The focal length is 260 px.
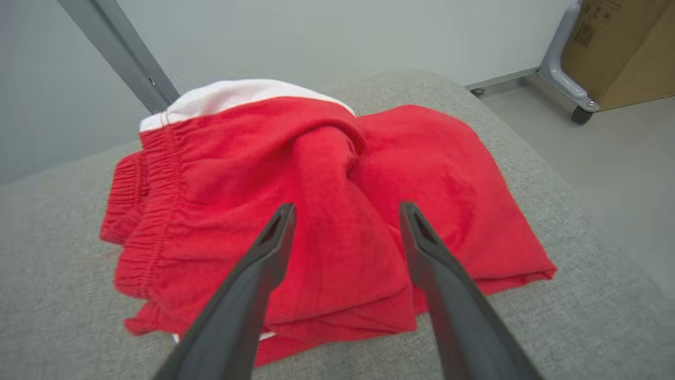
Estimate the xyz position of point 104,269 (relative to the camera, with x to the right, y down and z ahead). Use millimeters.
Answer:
(-146, 51, 157)

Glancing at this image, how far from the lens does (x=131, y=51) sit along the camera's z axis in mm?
440

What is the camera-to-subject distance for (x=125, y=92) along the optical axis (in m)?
0.491

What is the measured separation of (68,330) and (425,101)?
30.8 centimetres

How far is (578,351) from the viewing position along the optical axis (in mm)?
127

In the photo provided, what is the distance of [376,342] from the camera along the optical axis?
134mm

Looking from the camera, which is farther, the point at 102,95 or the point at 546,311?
the point at 102,95

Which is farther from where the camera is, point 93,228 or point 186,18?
point 186,18

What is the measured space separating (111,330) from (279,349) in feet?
0.311

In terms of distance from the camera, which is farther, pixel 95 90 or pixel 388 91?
pixel 95 90

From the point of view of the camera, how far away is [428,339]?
0.436 ft

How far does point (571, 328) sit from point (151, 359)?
0.223 meters

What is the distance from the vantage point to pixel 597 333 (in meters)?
0.131

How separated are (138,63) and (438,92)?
51.6 cm

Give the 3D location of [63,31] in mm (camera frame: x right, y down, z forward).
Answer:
(-442, -251, 388)

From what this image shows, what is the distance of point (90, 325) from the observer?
5.47 inches

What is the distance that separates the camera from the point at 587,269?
0.152 metres
